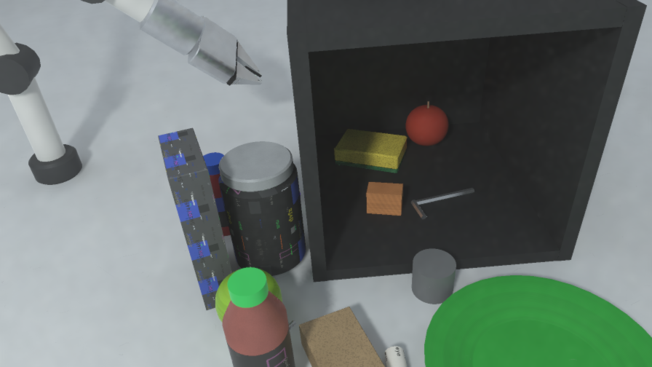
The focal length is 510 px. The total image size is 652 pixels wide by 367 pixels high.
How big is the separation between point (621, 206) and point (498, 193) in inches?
6.03

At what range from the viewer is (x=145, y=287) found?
1.930 ft

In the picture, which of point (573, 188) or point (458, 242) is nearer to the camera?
point (573, 188)

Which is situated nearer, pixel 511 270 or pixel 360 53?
pixel 511 270

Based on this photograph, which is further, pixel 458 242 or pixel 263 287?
pixel 458 242

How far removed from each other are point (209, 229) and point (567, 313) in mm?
363

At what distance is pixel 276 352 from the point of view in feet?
1.358

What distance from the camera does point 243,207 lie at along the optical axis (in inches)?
20.76

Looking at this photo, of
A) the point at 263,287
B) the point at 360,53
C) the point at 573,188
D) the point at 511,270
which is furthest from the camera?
the point at 360,53

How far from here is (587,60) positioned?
484mm

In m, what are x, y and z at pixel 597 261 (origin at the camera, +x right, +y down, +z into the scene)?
(0.306, 0.088, 0.579)

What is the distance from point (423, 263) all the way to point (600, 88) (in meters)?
0.237

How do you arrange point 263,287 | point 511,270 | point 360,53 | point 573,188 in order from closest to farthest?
point 263,287, point 573,188, point 511,270, point 360,53

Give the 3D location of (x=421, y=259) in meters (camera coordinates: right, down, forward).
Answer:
(0.102, 0.081, 0.545)

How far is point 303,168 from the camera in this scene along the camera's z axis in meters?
0.490

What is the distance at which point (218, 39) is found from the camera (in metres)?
0.718

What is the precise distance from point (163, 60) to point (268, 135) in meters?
0.453

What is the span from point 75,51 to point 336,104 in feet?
2.626

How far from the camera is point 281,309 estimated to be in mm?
417

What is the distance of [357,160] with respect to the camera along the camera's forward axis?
2.379ft

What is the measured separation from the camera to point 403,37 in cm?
42.2

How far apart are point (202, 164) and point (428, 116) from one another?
0.377m

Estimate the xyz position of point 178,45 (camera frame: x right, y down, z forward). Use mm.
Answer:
(-196, -183, 682)
